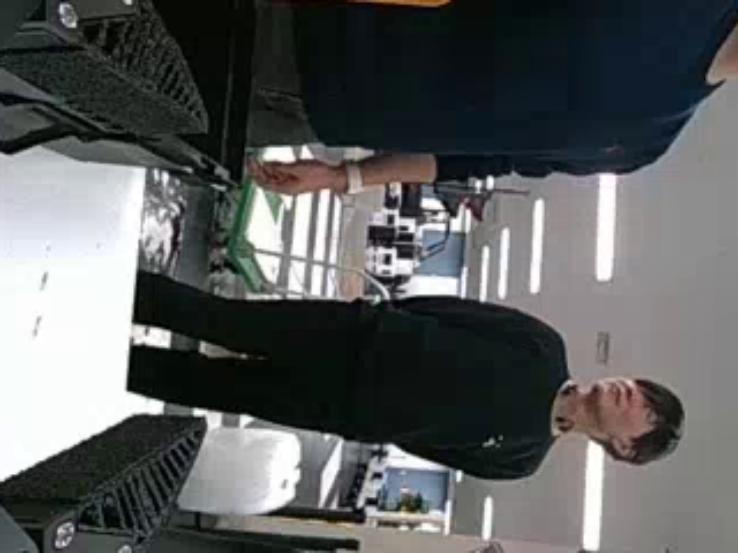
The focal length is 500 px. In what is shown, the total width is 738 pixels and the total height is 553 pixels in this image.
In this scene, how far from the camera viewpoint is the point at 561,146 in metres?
0.683

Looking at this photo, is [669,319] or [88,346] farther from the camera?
[669,319]

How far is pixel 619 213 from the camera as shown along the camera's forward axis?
407.4 cm

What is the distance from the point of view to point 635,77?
59.4cm

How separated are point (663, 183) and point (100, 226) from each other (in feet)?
12.339

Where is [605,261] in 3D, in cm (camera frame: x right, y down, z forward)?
(200.4, -12.7, 413.0)

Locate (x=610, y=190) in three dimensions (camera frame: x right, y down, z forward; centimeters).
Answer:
(208.1, -74.7, 419.9)

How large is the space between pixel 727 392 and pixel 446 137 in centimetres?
260.7

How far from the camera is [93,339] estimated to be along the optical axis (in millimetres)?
497

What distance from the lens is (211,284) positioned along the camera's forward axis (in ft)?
8.780

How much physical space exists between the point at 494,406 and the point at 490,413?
0.021 meters

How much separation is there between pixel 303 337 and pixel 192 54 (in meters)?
0.919

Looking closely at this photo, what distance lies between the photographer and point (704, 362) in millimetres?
2686

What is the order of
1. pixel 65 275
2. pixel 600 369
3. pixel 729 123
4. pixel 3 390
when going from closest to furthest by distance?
pixel 3 390 → pixel 65 275 → pixel 729 123 → pixel 600 369

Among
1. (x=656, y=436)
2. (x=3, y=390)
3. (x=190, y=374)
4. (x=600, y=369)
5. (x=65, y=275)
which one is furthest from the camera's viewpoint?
(x=600, y=369)

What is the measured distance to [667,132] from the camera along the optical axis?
680 mm

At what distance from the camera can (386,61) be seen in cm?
64.2

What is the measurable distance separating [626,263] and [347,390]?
3.341 metres

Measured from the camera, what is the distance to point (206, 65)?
452 millimetres

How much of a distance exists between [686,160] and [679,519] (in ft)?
7.227

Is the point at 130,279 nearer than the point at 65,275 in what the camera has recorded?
No

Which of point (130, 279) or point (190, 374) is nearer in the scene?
point (130, 279)

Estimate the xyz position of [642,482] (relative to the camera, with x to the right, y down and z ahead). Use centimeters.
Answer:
(183.5, 138.7, 325.0)
